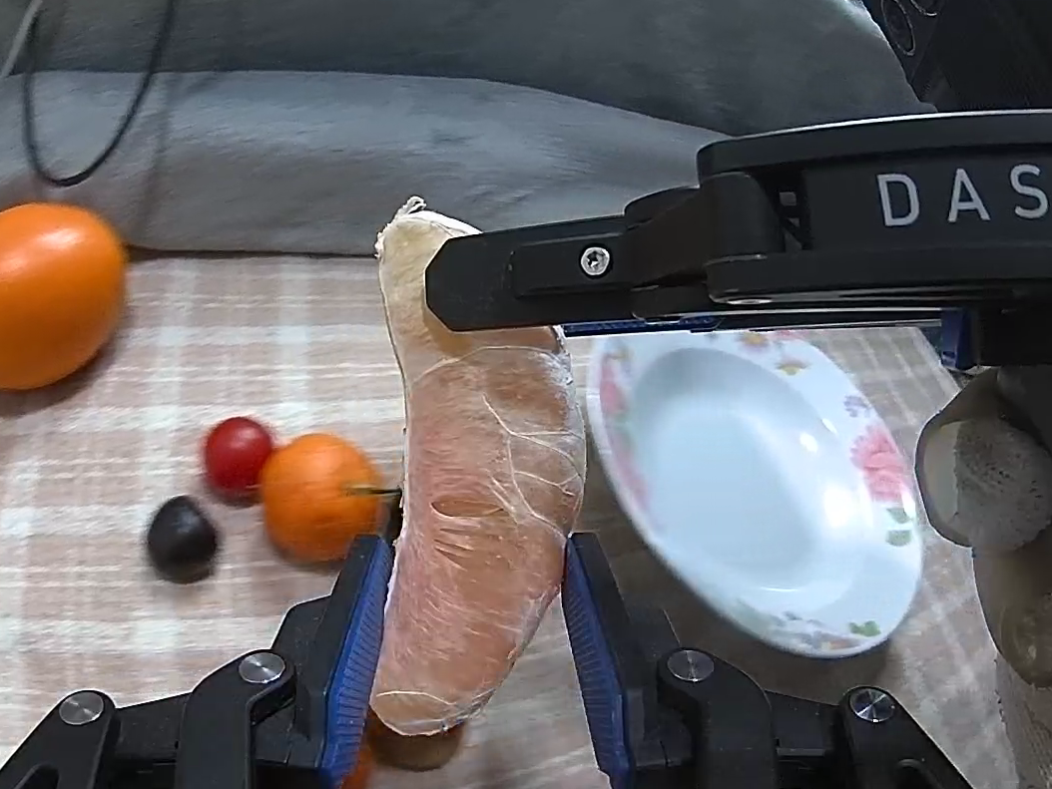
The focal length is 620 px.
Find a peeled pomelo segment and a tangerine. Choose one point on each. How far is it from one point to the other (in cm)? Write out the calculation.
Peeled pomelo segment: at (496, 452), depth: about 11.9 cm
Tangerine: at (30, 289), depth: about 15.5 cm
Offset in the image plane: about 15.2 cm
Depth offset = 15.5 - 11.9 = 3.6 cm
Distance = sqrt(offset in the image plane^2 + depth offset^2) = sqrt(15.2^2 + 3.6^2) = 15.6 cm
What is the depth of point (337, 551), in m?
0.171
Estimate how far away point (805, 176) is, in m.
0.061
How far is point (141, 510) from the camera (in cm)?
17.3
